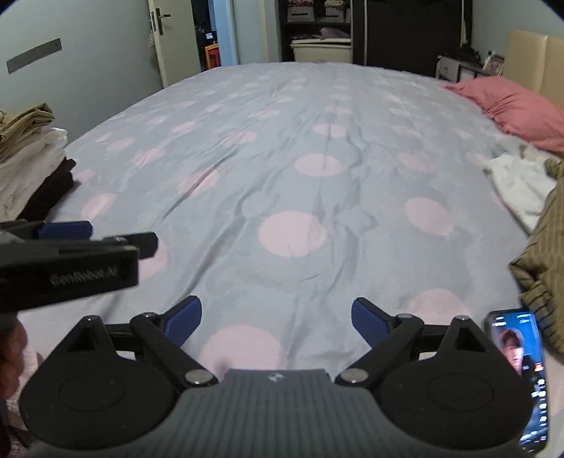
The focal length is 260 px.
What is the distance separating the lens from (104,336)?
0.068 meters

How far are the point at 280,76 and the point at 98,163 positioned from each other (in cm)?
80.8

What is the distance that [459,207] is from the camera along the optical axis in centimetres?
31.5

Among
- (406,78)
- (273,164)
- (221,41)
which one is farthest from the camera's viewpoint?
(221,41)

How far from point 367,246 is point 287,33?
8.585ft

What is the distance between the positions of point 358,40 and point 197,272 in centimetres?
248.7

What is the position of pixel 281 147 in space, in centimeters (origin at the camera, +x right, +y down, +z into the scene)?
(0.4, -15.8, 44.7)

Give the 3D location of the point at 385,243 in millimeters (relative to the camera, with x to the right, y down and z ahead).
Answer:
(119, 7, 277)

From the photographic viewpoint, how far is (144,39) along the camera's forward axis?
59.98 inches

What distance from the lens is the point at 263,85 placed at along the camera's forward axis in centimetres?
84.9

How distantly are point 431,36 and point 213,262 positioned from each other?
2565 millimetres

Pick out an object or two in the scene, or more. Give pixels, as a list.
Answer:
- phone (535, 376)

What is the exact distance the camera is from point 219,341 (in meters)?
0.207

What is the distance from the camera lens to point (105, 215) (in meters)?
0.342

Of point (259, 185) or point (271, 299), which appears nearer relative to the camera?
point (271, 299)

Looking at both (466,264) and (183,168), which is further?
(183,168)

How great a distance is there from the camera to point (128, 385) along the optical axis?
4.7cm

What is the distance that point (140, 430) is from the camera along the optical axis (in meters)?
0.035
